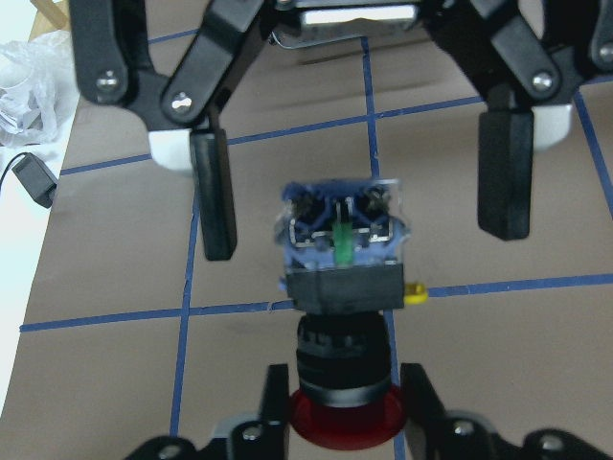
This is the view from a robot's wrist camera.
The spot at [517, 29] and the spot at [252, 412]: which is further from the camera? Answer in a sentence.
When the spot at [517, 29] and the spot at [252, 412] are compared by camera distance, the farther is the spot at [252, 412].
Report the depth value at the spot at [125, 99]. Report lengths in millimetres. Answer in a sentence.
The depth of the spot at [125, 99] is 114 millimetres.
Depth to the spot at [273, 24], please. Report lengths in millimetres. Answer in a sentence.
In camera coordinates, the spot at [273, 24] has a depth of 120 millimetres.
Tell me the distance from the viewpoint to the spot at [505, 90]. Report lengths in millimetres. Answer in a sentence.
Looking through the camera, the spot at [505, 90] is about 123 millimetres away.
